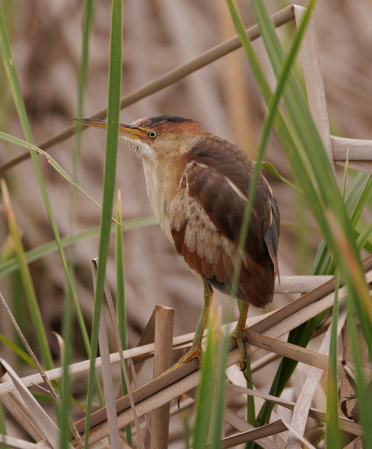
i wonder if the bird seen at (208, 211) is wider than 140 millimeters nope
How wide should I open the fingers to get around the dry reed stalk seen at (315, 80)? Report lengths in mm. about 14 millimeters
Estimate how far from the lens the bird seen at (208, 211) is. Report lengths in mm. about 521 millimeters
